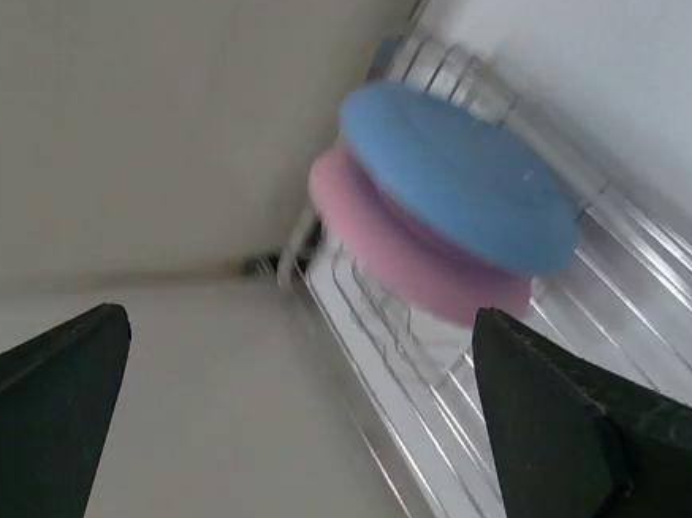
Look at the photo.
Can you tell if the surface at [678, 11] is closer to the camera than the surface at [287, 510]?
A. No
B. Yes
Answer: B.
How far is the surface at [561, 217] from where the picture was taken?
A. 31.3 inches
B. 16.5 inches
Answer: B.
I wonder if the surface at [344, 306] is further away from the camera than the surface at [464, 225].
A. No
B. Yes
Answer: B.
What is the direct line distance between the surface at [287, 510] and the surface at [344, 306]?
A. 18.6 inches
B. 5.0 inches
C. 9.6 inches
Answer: C.
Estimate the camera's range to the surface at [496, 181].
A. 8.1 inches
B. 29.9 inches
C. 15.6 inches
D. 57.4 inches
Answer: C.
